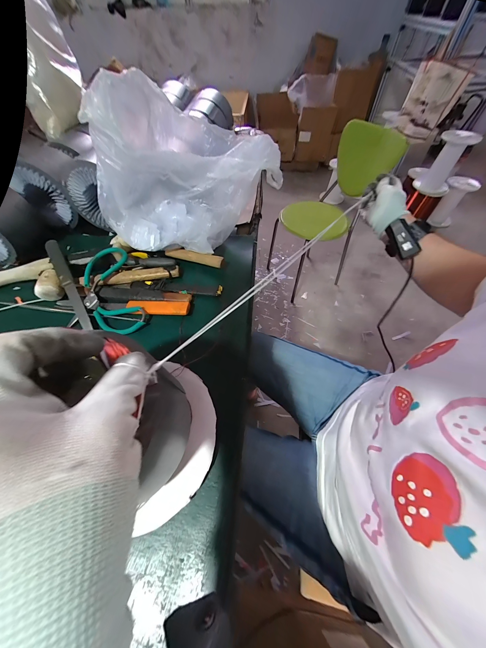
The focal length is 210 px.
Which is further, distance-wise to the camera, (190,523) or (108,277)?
(108,277)

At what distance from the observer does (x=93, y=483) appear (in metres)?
0.09

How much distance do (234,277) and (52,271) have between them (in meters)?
0.36

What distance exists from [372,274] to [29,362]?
182.1 cm

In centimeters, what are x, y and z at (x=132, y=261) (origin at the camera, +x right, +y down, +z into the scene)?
(-23.7, -13.4, 45.6)

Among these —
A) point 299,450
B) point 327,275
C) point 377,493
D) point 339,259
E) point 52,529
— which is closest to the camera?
point 52,529

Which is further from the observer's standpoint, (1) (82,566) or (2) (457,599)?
(2) (457,599)

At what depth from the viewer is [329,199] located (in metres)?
2.23

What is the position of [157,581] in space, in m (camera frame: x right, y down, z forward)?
(-0.090, 0.268, 0.221)

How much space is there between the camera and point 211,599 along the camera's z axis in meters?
0.12

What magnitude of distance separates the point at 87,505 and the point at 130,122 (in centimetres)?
53.3

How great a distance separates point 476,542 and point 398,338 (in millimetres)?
1353

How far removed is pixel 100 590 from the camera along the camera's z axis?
0.252ft

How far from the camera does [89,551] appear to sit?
0.08m

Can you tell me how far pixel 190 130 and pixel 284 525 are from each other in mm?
777

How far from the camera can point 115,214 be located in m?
0.44

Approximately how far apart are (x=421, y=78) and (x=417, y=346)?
5.563 feet

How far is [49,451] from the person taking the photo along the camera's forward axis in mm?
87

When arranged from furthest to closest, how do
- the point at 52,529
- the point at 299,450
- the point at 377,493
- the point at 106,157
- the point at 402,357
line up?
the point at 402,357, the point at 299,450, the point at 106,157, the point at 377,493, the point at 52,529

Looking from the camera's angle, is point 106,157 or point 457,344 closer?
point 457,344

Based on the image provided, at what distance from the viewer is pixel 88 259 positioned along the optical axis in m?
0.43

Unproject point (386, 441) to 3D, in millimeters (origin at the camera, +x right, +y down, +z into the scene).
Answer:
(165, 135, 245)

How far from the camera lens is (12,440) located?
0.08 meters
